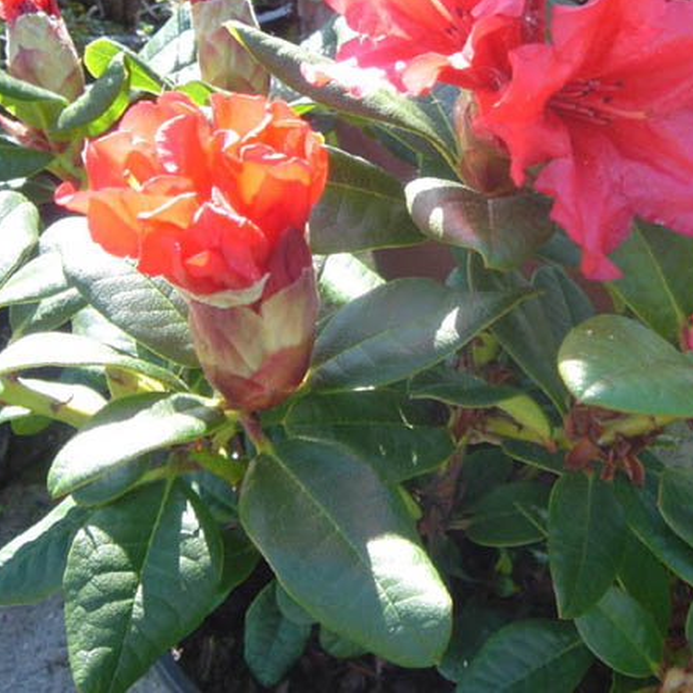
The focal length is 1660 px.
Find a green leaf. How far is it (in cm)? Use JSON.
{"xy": [341, 96], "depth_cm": 55.7}
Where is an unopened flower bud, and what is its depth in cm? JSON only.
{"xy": [215, 13], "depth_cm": 67.9}
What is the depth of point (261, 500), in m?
0.560
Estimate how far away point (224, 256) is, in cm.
50.7
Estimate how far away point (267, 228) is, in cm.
51.6
